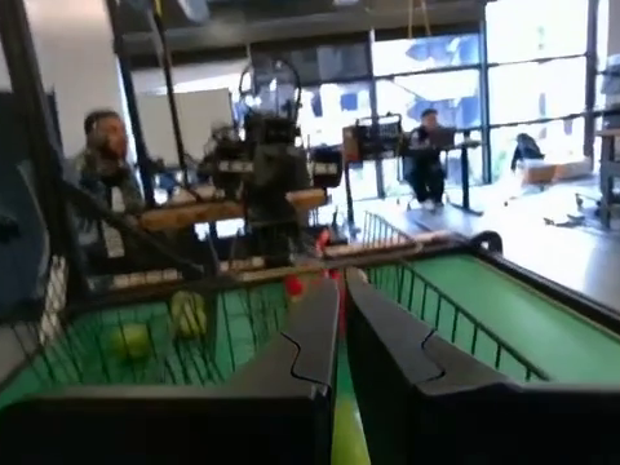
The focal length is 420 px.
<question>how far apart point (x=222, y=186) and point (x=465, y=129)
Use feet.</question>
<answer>13.2</answer>
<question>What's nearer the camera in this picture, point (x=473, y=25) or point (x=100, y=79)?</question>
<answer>point (x=100, y=79)</answer>
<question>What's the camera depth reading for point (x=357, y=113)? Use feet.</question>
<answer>13.5</answer>
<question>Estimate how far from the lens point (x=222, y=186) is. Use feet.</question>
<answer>2.0</answer>
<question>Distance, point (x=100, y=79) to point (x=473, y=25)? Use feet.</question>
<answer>11.0</answer>
